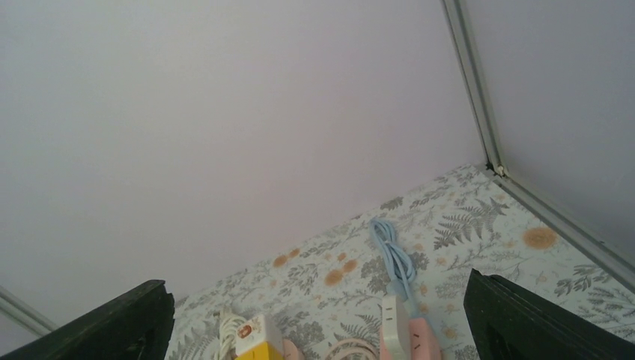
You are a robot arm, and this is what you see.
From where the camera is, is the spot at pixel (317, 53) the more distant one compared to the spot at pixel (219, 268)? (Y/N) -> N
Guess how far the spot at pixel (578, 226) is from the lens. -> 0.49 m
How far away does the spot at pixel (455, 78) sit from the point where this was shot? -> 0.64 m
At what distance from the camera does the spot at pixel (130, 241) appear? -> 0.75 m
